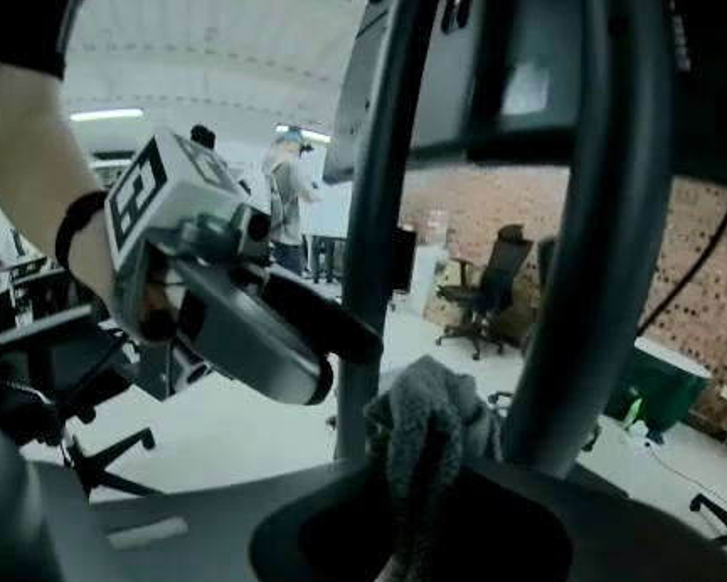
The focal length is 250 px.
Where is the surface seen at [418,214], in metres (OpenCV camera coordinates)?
(0.790, -1.168, 3.744)

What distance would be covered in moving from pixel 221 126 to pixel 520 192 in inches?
194.77

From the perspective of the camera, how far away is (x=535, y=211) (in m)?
2.23

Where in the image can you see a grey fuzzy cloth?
[423,431]

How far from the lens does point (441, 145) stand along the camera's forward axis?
0.29 m

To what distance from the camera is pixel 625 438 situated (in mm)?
905

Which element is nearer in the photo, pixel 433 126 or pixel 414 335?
pixel 433 126

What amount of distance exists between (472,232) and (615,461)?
2.72 m

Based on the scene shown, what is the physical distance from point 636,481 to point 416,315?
9.573 feet

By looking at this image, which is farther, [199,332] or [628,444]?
[628,444]

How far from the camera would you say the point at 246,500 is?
0.05 meters

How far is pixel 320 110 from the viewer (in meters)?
3.95

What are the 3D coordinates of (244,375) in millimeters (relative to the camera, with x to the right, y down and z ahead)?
(-49, 33, 99)

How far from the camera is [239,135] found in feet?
14.14

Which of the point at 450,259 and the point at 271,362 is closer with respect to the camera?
the point at 271,362

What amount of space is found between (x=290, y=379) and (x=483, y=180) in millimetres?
3389

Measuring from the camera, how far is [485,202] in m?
2.78

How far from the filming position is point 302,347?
0.10 meters
